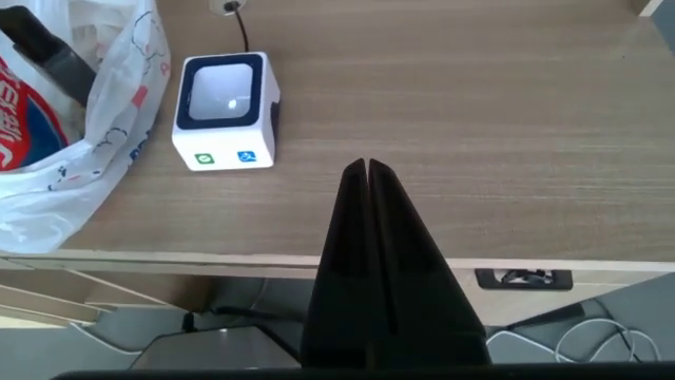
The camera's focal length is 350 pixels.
Input: what is distance of the point at (21, 284) to the camera
Answer in m. Use a full sentence.
Output: The point at (21, 284) is at a depth of 0.764 meters.
Input: Who's farther from the camera here, the point at (590, 17) or the point at (85, 230)? Use a full sentence.
Output: Between the point at (590, 17) and the point at (85, 230), the one lying at greater depth is the point at (590, 17).
Input: the depth at the point at (78, 207)? Answer in m. Use a full sentence.
Output: The camera sees the point at (78, 207) at a depth of 0.345 meters.
Input: the depth at the point at (500, 156)? Answer in m. Use a full sentence.
Output: Along the camera's viewing axis, the point at (500, 156) is 0.371 meters out.
